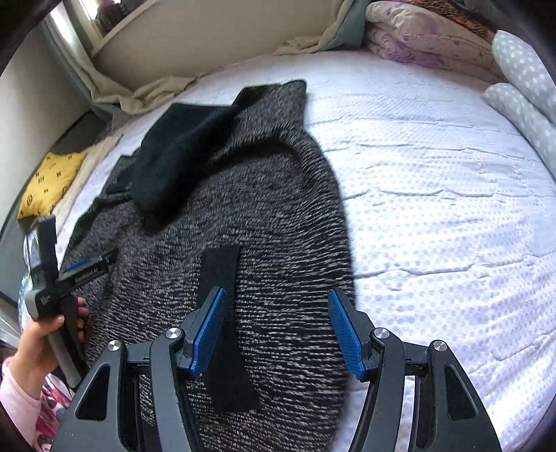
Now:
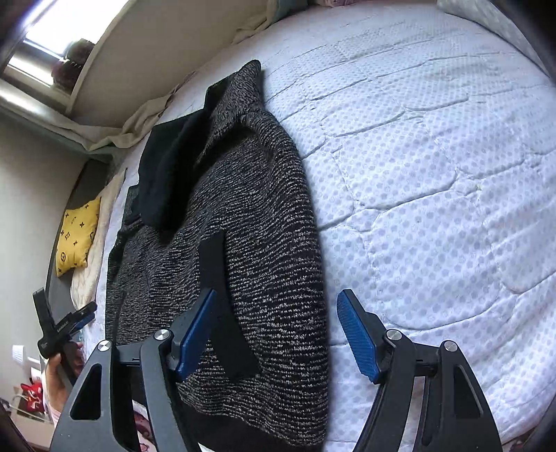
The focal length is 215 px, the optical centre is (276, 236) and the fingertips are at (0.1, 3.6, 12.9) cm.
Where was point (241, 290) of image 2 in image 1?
[253, 319]
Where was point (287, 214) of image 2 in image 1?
[330, 257]
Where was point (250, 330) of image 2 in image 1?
[256, 364]
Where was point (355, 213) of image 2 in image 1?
[389, 271]
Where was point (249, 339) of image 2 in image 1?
[252, 373]
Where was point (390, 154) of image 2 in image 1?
[427, 226]
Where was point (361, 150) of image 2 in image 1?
[402, 214]
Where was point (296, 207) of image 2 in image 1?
[340, 253]
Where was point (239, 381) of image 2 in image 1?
[226, 413]
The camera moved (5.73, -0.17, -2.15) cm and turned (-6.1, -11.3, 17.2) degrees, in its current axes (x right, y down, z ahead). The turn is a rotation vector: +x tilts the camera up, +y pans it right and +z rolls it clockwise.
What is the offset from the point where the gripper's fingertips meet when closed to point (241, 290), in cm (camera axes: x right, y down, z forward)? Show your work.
In image 1: (253, 319)
Lens distortion: small
Without the rotation = (253, 319) rotated by (6.1, 11.3, -17.2) degrees = (317, 291)
Disparity in x = 317 − 241 = 76 px
Pixels from centre = 317 − 276 = 41 px
Depth = (focal length × move right − pixels from centre × move ahead) / disparity = (215 × 5.73 − 41 × (-2.15)) / 76 = (1231.95 − (-88.15)) / 76 = 1320.1 / 76 = 17.4 cm
Right of the camera = (x − centre x) × depth / focal length = (241 − 276) × 17.4 / 215 = -2.8 cm
Down from the camera = (y − centre y) × depth / focal length = (290 − 236) × 17.4 / 215 = 4.4 cm
Offset = (right, down, depth) − fingertips = (-2.8, 4.4, 17.4) − (0.1, 3.6, 12.9) = (-2.9, 0.8, 4.5) cm
Would closing now pinch that exact spot? no
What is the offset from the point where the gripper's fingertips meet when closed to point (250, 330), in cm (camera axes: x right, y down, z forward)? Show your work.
In image 1: (256, 364)
Lens distortion: large, but it mostly cancels out here
Without the rotation = (256, 364) rotated by (6.1, 11.3, -17.2) degrees = (332, 331)
Disparity in x = 332 − 250 = 82 px
Pixels from centre = 332 − 276 = 56 px
Depth = (focal length × move right − pixels from centre × move ahead) / disparity = (215 × 5.73 − 56 × (-2.15)) / 82 = (1231.95 − (-120.4)) / 82 = 1352.35 / 82 = 16.5 cm
Right of the camera ≈ -2.1 cm
Down from the camera ≈ 7.8 cm
Offset = (right, down, depth) − fingertips = (-2.1, 7.8, 16.5) − (0.1, 3.6, 12.9) = (-2.2, 4.2, 3.6) cm
Would closing now pinch that exact spot? no
